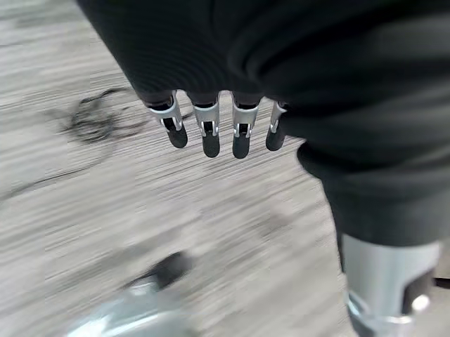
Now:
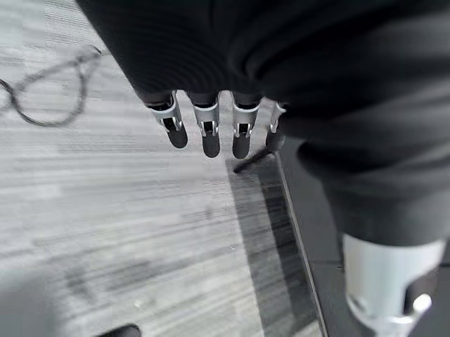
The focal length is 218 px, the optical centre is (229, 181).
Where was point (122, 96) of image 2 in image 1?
hidden
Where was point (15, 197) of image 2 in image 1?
[175, 183]
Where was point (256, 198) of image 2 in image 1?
hidden
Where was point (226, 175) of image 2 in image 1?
hidden
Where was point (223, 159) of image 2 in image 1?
hidden
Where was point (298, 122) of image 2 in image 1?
on the gripper
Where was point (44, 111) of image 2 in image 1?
hidden
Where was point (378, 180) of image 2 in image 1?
on the gripper
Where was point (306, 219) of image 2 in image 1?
hidden
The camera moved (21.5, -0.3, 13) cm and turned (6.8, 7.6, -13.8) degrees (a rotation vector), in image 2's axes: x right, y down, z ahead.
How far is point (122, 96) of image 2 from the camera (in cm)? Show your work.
Match in image 1: hidden, so can't triangulate
Estimated depth ≈ 63.3 cm
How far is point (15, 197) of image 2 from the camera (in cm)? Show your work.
Match in image 1: (175, 183)
Lens distortion: small
Without the rotation = (175, 183) rotated by (-6.8, -7.6, 13.8) degrees = (141, 192)
Disparity in x = 141 - 15 = 126 px
Pixels from centre = 141 - 229 = -88 px
Depth = (focal length · move right - pixels from centre · move ahead) / disparity = (218 · 21.5 - (-88) · 13) / 126 = (4687 - (-1144)) / 126 = 5831 / 126 = 46.3 cm
